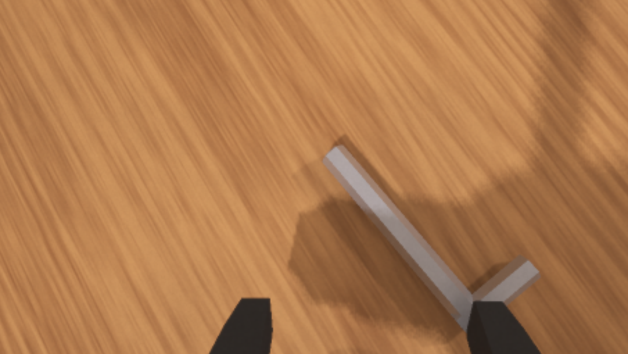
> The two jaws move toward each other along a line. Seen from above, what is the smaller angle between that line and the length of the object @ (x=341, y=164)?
Approx. 50 degrees
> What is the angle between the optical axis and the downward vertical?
Approx. 14 degrees
